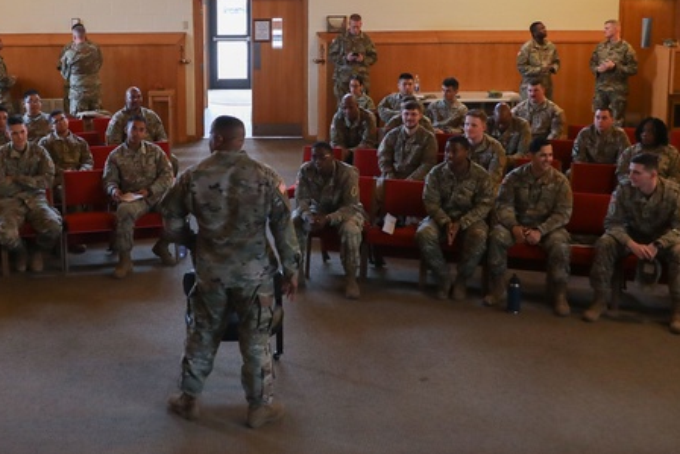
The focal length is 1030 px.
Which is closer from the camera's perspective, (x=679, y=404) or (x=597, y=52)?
(x=679, y=404)

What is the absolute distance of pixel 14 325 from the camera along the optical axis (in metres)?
6.78

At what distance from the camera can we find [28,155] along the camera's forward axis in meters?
7.95

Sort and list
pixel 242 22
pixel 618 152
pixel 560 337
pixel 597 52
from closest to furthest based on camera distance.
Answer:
pixel 560 337 → pixel 618 152 → pixel 597 52 → pixel 242 22

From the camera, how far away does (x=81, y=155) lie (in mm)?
8869

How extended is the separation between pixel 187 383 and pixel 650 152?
4.29 meters

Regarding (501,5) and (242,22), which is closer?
(501,5)

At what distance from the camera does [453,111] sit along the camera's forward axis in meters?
10.6

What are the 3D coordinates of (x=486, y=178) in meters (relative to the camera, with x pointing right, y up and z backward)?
(1.05, 0.36, -7.53)

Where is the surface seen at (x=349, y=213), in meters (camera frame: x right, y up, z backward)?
(0.07, 0.11, -7.66)

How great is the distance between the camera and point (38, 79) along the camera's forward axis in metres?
13.7

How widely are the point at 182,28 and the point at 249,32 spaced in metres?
0.93

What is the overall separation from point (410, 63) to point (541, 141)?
12.5 ft

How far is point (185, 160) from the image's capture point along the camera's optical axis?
12566 millimetres

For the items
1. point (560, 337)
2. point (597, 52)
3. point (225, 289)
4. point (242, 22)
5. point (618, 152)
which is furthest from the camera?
point (242, 22)

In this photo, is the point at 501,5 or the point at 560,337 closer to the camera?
the point at 560,337

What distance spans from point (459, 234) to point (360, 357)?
1.56 meters

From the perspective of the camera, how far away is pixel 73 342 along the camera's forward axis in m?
6.52

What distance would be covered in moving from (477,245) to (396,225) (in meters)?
0.69

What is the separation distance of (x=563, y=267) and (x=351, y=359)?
5.88ft

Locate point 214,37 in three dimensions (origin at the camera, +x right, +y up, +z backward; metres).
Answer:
(-2.21, 3.34, -17.79)

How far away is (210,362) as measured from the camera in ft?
17.8

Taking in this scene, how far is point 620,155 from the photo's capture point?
8.70m
